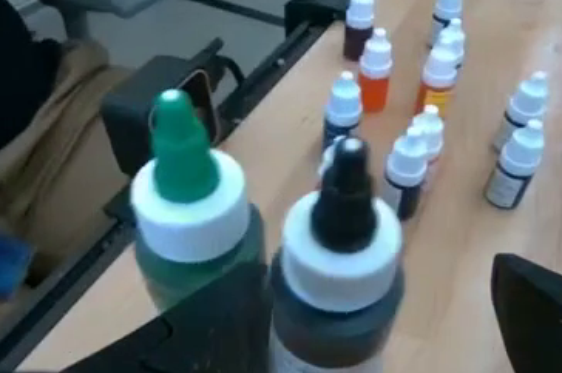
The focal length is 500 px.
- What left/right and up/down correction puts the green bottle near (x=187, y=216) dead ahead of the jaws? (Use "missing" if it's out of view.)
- left by 44 mm, then up by 9 mm
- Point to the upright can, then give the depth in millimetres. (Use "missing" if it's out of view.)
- missing
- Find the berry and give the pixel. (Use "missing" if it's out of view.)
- missing
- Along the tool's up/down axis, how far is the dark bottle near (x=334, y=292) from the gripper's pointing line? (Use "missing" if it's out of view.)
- down by 4 mm
